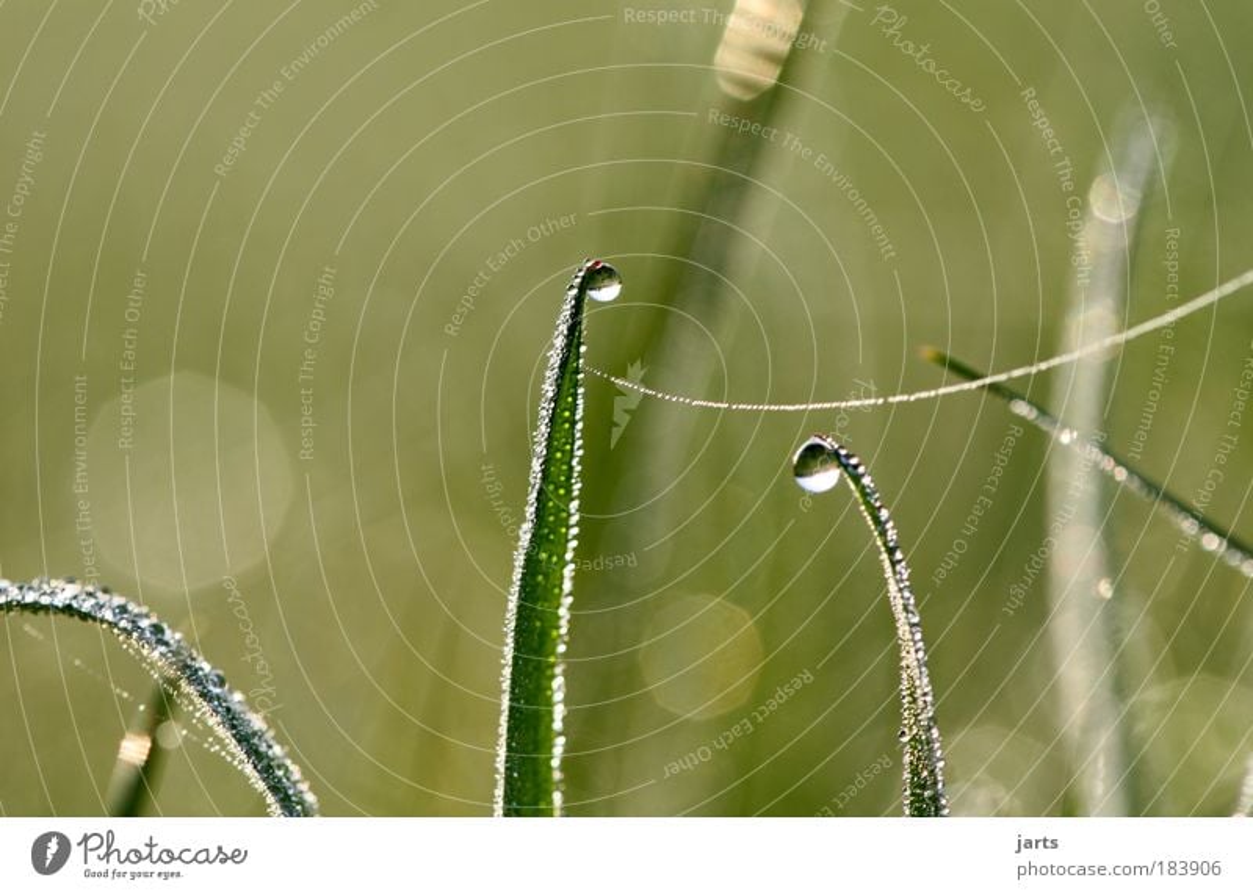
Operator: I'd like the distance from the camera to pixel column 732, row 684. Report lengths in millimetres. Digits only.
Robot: 137
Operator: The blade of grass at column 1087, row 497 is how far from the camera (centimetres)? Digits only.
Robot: 14.3
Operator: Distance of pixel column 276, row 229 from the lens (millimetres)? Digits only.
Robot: 140
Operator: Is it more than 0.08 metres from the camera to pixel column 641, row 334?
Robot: yep
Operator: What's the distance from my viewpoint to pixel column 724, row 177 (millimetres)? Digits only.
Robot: 137
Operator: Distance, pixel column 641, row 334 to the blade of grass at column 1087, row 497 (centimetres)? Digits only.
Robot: 4.0
